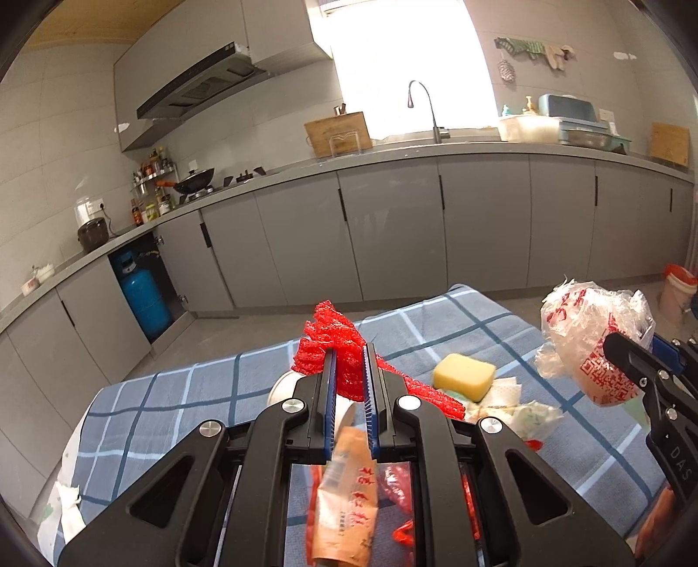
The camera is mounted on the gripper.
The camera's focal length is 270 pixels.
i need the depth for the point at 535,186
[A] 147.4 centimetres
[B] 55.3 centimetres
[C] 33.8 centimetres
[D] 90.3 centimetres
D
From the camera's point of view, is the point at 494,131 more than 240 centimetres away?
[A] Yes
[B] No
B
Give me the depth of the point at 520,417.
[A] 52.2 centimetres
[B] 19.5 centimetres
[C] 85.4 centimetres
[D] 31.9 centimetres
B
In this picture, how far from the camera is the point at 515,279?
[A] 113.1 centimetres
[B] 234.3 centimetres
A
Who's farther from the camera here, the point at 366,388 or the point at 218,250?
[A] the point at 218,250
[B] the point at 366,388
A
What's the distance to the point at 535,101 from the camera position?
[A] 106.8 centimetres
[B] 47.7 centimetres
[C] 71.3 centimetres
A
